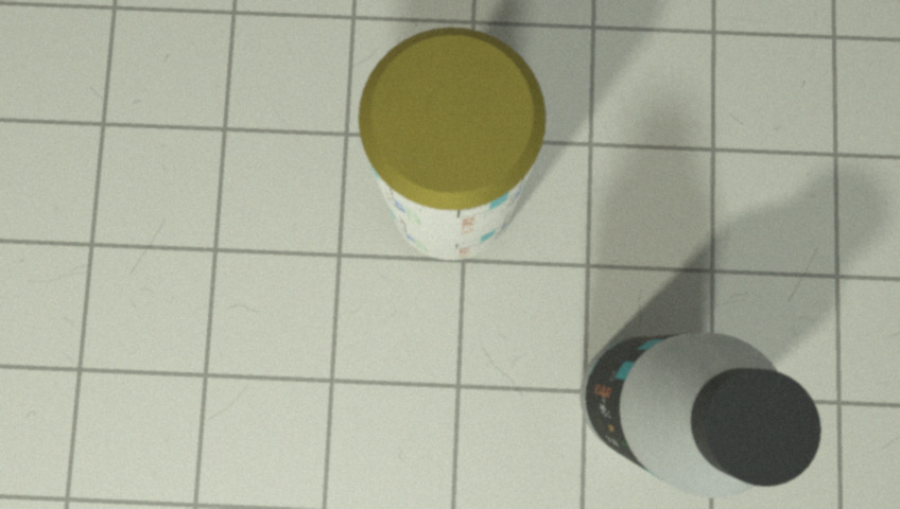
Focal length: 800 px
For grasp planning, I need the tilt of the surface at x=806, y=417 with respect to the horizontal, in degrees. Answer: 0°
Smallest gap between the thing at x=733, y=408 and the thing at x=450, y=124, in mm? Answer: 65 millimeters
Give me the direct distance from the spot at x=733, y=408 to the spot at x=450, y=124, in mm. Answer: 106 millimeters
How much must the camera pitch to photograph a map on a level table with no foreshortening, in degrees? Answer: 7°
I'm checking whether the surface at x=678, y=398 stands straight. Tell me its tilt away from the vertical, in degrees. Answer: 24°
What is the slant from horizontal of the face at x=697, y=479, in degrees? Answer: 66°
